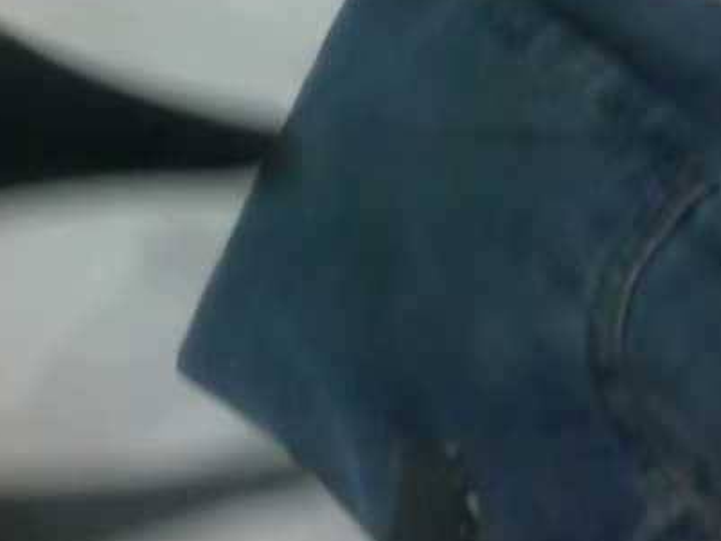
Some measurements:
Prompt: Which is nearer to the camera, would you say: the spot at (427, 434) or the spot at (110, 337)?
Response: Of the spot at (427, 434) and the spot at (110, 337), the lower depth value goes to the spot at (427, 434).

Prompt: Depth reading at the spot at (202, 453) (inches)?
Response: The depth of the spot at (202, 453) is 18.3 inches.

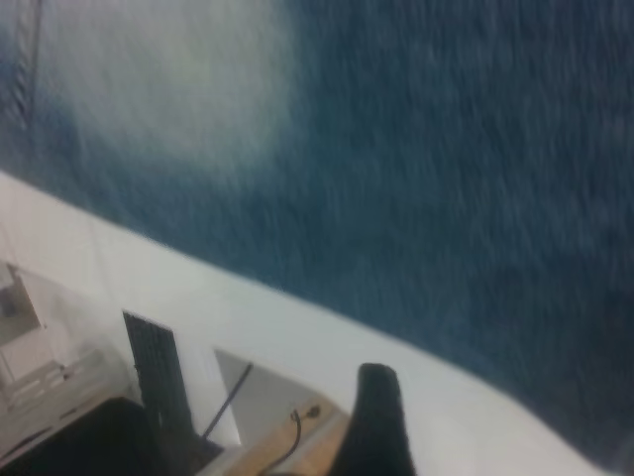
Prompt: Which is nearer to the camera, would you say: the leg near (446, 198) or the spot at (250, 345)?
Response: Of the leg near (446, 198) and the spot at (250, 345), the lower depth value goes to the leg near (446, 198).

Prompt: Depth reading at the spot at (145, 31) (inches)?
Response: The depth of the spot at (145, 31) is 8.2 inches.

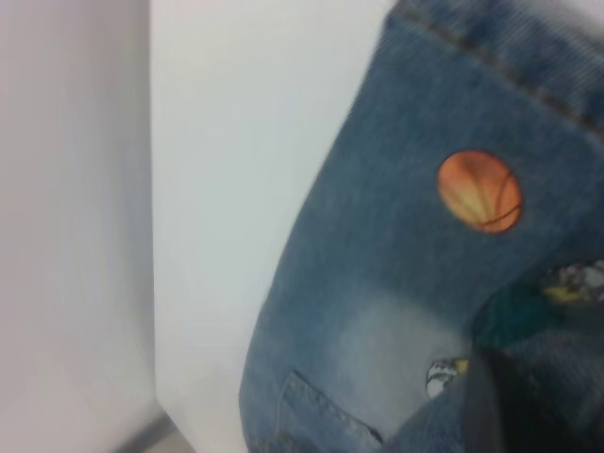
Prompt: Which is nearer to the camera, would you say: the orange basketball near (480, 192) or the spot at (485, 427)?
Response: Of the orange basketball near (480, 192) and the spot at (485, 427), the lower depth value goes to the spot at (485, 427).

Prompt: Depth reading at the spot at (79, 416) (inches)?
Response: The depth of the spot at (79, 416) is 28.7 inches.

